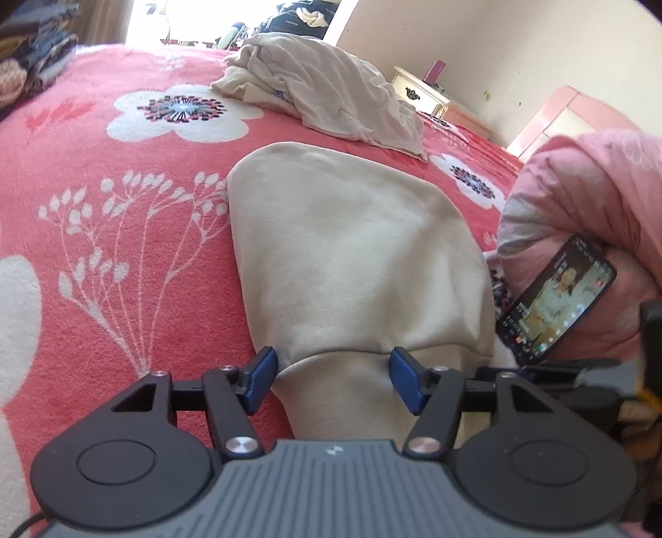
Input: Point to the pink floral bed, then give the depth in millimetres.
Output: column 104, row 199, 204 mm
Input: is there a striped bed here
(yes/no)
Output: No
